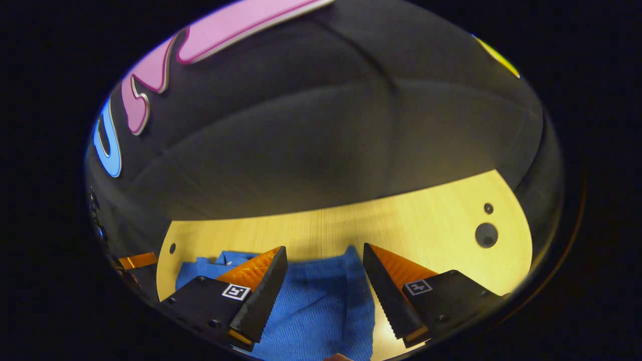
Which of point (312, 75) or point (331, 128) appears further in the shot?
point (331, 128)

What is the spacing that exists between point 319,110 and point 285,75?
0.054 metres

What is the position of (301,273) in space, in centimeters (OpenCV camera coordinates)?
(-3.1, 15.0, 20.7)

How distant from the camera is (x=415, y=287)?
6.3 cm

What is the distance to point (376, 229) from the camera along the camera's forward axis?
0.237 meters

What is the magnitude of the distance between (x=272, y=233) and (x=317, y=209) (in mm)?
104

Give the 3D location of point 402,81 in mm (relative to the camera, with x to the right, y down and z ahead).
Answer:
(80, -117, 115)

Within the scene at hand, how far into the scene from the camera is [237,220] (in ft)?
1.116

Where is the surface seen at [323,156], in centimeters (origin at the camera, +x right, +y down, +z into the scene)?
(0.2, -4.0, 20.1)

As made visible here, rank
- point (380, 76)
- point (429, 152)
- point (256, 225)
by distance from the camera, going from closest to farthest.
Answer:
point (380, 76) < point (429, 152) < point (256, 225)

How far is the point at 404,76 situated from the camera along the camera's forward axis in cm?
10.9

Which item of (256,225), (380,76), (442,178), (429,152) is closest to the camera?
(380,76)

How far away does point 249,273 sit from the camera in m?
0.093

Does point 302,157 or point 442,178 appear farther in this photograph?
point 442,178

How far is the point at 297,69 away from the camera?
0.357ft

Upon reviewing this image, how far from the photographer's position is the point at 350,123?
0.162m

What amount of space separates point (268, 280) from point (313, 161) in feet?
0.539

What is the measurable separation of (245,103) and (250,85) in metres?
0.024

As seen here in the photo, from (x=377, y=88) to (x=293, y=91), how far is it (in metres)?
0.082

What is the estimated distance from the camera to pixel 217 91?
0.114 m

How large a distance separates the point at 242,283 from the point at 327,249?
173mm

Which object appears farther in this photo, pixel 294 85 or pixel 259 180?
pixel 259 180

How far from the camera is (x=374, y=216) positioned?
0.257 metres
